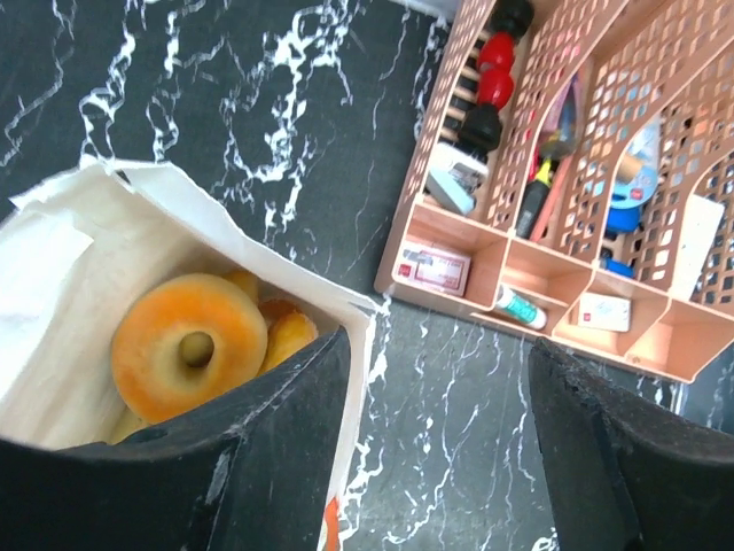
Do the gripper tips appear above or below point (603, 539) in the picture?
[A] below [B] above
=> [B]
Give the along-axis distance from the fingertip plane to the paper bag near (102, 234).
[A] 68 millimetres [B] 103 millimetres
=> [A]
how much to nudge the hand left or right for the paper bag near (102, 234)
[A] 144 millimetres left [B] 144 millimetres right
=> [A]
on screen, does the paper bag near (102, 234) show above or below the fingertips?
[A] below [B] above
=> [B]
